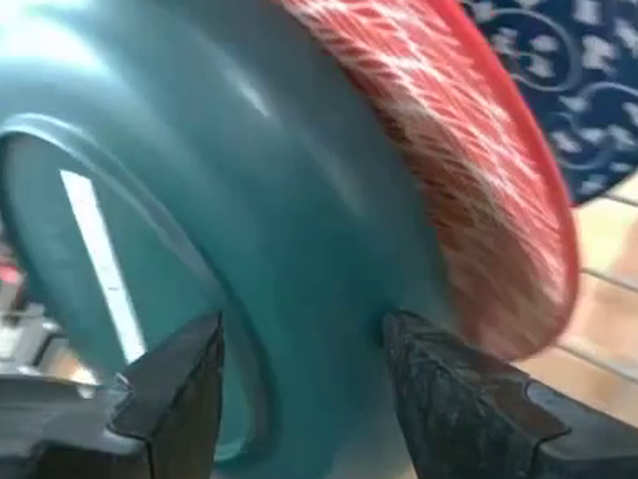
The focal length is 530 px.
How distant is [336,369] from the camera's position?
112 mm

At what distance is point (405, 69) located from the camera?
0.10 m

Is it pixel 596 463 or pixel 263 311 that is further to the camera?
pixel 263 311

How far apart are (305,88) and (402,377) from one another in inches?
2.17

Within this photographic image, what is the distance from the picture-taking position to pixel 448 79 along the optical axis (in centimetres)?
9.5

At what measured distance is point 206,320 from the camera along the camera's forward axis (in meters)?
0.10

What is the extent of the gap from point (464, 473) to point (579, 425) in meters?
0.02

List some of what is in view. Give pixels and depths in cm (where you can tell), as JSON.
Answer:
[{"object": "blue patterned plate", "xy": [617, 55]}, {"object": "teal bowl", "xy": [221, 218], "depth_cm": 10.0}, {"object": "red patterned plate", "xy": [451, 152], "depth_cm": 10.3}]

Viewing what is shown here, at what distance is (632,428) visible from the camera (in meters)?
0.07

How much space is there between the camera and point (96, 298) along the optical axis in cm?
15.6

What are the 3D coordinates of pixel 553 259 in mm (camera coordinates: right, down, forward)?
(45, 4, 109)

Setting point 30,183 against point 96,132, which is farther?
point 30,183

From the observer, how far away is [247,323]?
109 mm

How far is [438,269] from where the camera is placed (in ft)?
0.38

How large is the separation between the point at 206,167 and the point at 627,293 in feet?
0.52

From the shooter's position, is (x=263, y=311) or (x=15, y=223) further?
(x=15, y=223)

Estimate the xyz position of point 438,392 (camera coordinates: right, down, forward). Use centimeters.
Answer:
(1.8, 2.3, 8.4)

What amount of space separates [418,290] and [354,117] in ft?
0.12
